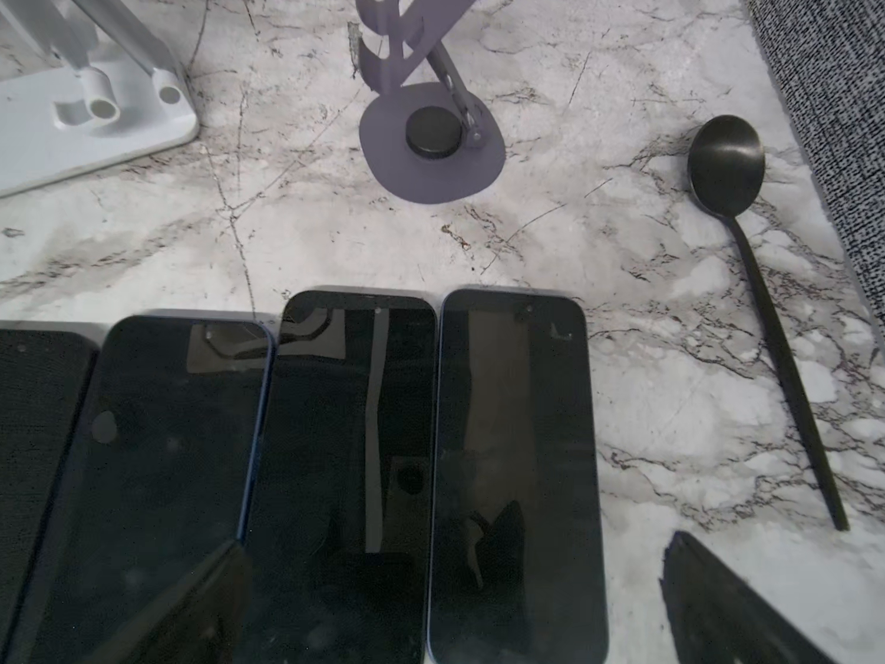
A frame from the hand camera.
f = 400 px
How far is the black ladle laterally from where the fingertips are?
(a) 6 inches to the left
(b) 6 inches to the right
(b)

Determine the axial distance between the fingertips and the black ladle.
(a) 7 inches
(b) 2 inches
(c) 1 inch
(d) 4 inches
(a)

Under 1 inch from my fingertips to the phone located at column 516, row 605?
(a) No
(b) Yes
(a)

